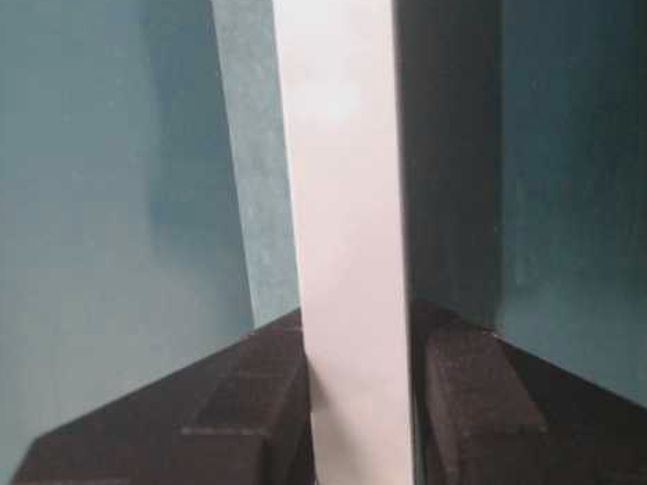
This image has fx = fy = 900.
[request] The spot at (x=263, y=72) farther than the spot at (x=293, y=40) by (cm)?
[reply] 3.0 cm
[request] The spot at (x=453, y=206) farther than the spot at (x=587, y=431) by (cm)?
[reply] 6.7 cm
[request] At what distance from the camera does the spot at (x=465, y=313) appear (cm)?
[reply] 16.2 cm
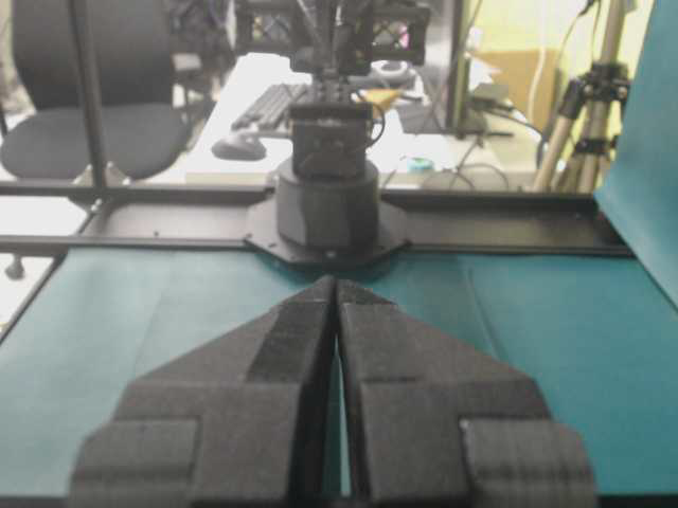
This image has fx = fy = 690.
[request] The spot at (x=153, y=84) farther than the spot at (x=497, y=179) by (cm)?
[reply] 89.6 cm
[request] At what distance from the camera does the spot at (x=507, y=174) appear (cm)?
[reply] 100.1 cm
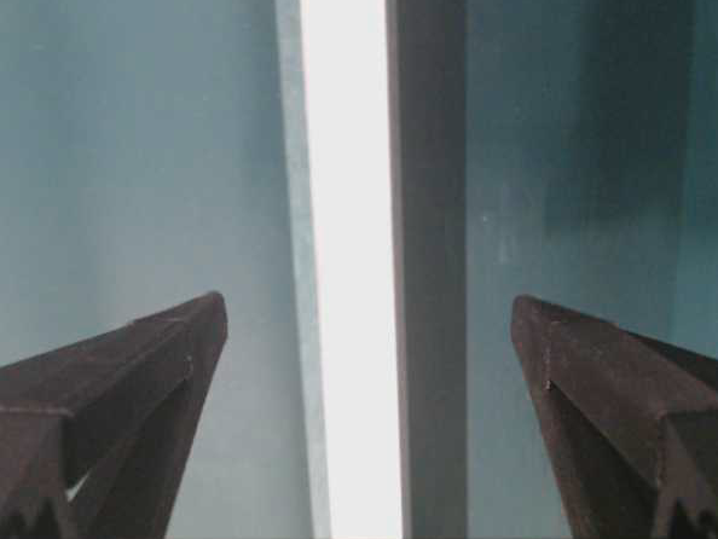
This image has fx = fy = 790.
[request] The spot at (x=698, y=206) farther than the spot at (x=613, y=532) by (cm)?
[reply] 7.5 cm
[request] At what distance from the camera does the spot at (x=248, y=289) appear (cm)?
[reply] 19.5 cm
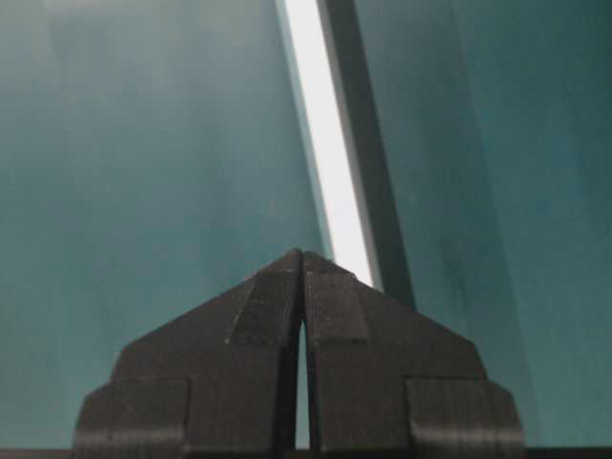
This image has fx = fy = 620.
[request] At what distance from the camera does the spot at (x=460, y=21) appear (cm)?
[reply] 31.8 cm
